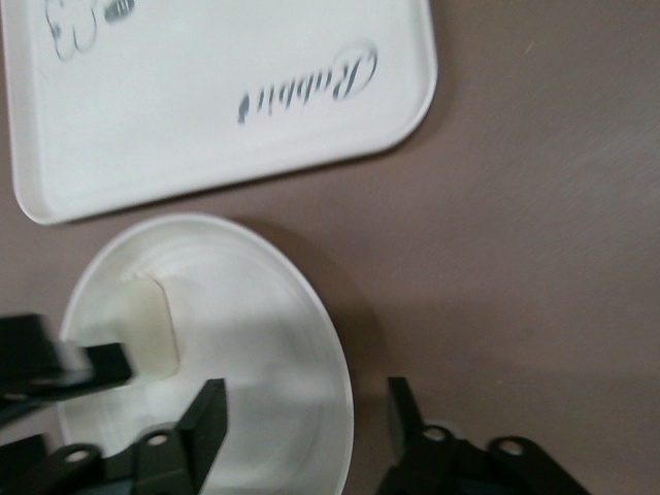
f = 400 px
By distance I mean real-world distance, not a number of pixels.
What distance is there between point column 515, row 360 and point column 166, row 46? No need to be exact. Measured point to point, point column 515, row 360 and point column 166, row 46 are 0.27 m apart.
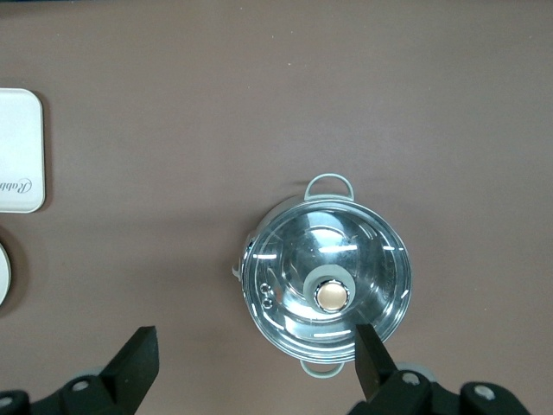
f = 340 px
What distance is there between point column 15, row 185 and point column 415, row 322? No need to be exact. Measured point to point, point column 15, row 185 and point column 415, row 322 are 0.78 m apart.
